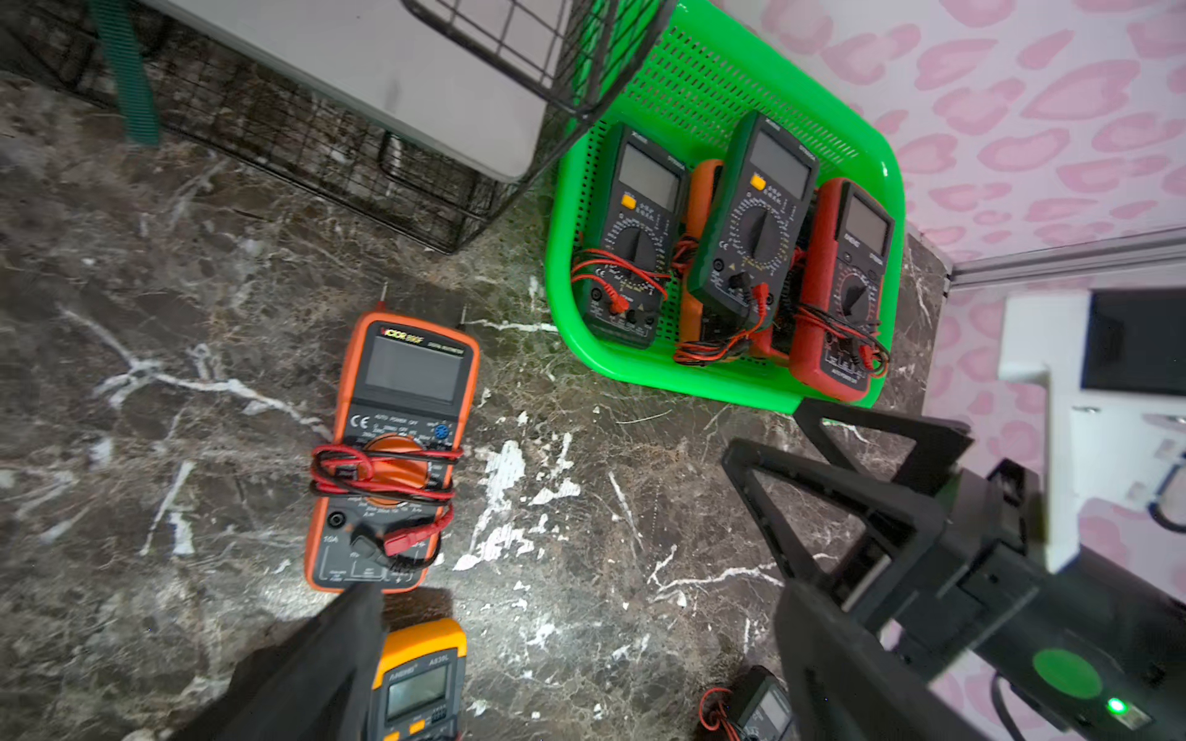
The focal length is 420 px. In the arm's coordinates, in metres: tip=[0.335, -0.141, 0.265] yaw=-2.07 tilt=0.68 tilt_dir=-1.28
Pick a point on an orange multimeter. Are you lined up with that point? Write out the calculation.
Orange multimeter: at (380, 485)
Going straight down, the gripper lands at: (424, 451)
Gap right in the image: about -0.025 m
Gap up in the image: about -0.016 m
Image right, in the arm's axes = (cos(yaw), sin(yaw)) = (cos(-2.07), sin(-2.07)) = (-0.479, -0.878)
Image up, in the arm's axes = (-sin(yaw), cos(yaw)) = (0.878, -0.479)
Move = gap right * image right + gap up * image up = -0.025 * (-0.479, -0.878) + (-0.016) * (0.878, -0.479) = (-0.002, 0.030) m
Target = tip + move = (0.335, -0.141) + (-0.002, 0.030) = (0.333, -0.111) m
Distance to move = sqrt((-0.002)^2 + 0.030^2) = 0.030 m
Lined up (within 0.02 m)? 0.030 >= 0.02, so no
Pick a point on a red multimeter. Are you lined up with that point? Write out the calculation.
Red multimeter: at (834, 356)
Going straight down, the gripper lands at: (424, 451)
Gap right in the image: about 0.337 m
Gap up in the image: about 0.059 m
Image right, in the arm's axes = (cos(yaw), sin(yaw)) = (cos(-2.07), sin(-2.07)) = (-0.479, -0.878)
Image up, in the arm's axes = (-sin(yaw), cos(yaw)) = (0.878, -0.479)
Move = gap right * image right + gap up * image up = 0.337 * (-0.479, -0.878) + 0.059 * (0.878, -0.479) = (-0.110, -0.324) m
Target = tip + move = (0.335, -0.141) + (-0.110, -0.324) = (0.225, -0.465) m
Distance to move = sqrt((-0.110)^2 + (-0.324)^2) = 0.342 m
Lined up (within 0.02 m)? 0.342 >= 0.02, so no
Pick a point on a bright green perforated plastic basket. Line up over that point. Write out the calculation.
Bright green perforated plastic basket: at (714, 73)
Going straight down, the gripper lands at: (424, 451)
Gap right in the image: about 0.209 m
Gap up in the image: about 0.269 m
Image right, in the arm's axes = (cos(yaw), sin(yaw)) = (cos(-2.07), sin(-2.07)) = (-0.479, -0.878)
Image up, in the arm's axes = (-sin(yaw), cos(yaw)) = (0.878, -0.479)
Move = gap right * image right + gap up * image up = 0.209 * (-0.479, -0.878) + 0.269 * (0.878, -0.479) = (0.136, -0.312) m
Target = tip + move = (0.335, -0.141) + (0.136, -0.312) = (0.471, -0.453) m
Distance to move = sqrt(0.136^2 + (-0.312)^2) = 0.340 m
Already lined up (within 0.02 m)? 0.340 >= 0.02, so no
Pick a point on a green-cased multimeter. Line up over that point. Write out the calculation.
Green-cased multimeter: at (772, 168)
Going straight down, the gripper lands at: (424, 451)
Gap right in the image: about 0.282 m
Gap up in the image: about 0.214 m
Image right, in the arm's axes = (cos(yaw), sin(yaw)) = (cos(-2.07), sin(-2.07)) = (-0.479, -0.878)
Image up, in the arm's axes = (-sin(yaw), cos(yaw)) = (0.878, -0.479)
Move = gap right * image right + gap up * image up = 0.282 * (-0.479, -0.878) + 0.214 * (0.878, -0.479) = (0.053, -0.350) m
Target = tip + move = (0.335, -0.141) + (0.053, -0.350) = (0.388, -0.491) m
Distance to move = sqrt(0.053^2 + (-0.350)^2) = 0.354 m
Already lined up (within 0.02 m)? 0.354 >= 0.02, so no
